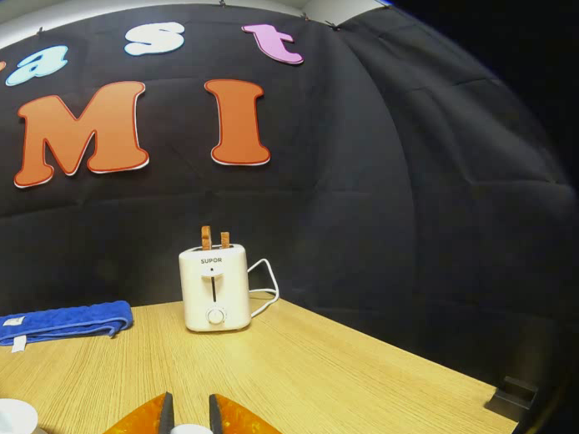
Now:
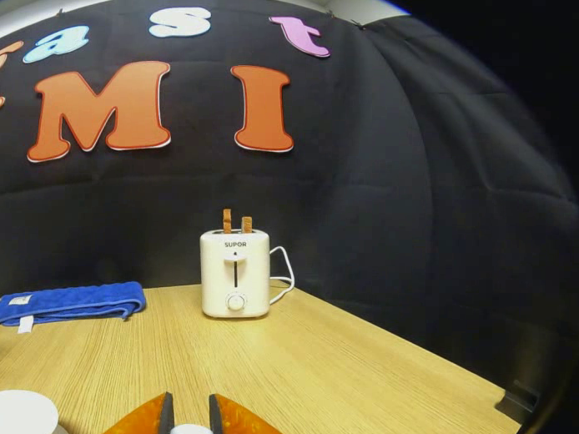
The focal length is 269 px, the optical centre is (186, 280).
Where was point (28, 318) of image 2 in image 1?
[22, 338]
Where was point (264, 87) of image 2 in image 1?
[238, 100]
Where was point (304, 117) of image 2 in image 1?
[280, 127]
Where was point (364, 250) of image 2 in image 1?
[347, 256]
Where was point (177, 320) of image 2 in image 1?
[161, 336]
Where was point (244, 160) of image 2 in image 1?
[222, 175]
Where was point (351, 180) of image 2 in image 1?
[330, 188]
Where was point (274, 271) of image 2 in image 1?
[255, 284]
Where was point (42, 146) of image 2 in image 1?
[27, 171]
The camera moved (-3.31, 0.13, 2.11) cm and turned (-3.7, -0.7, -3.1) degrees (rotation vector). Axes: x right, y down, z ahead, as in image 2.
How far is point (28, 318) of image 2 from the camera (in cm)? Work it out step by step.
In image 1: (22, 338)
Lens distortion: too large to triangulate
Depth by eye ~ 52.1 cm
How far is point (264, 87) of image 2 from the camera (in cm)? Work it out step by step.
In image 1: (238, 100)
Lens distortion: too large to triangulate
Depth by eye ~ 61.9 cm
